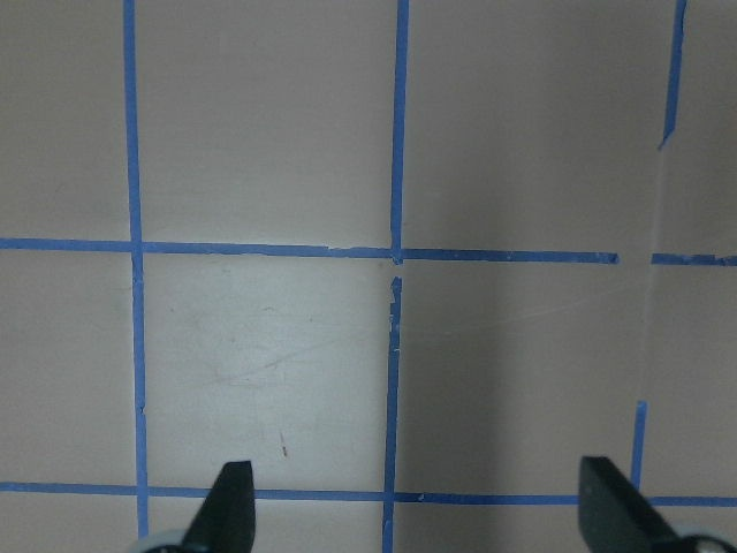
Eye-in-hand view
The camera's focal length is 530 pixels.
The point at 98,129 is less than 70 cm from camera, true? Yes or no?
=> yes
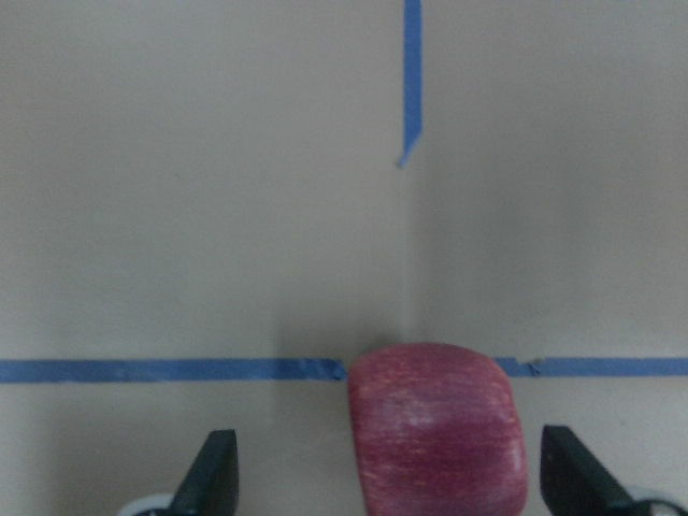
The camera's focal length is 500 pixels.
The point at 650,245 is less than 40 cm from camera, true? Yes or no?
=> yes
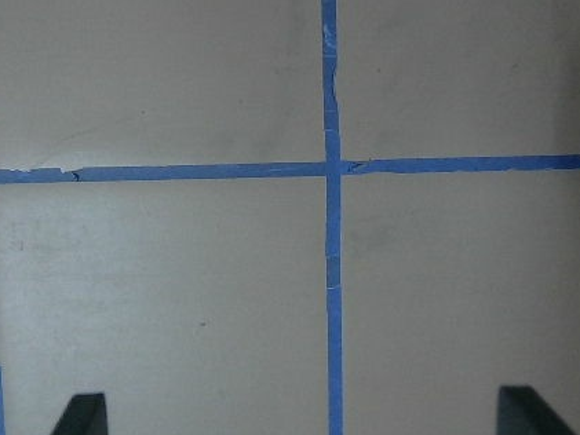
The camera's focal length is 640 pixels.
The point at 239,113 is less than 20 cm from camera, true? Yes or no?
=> no
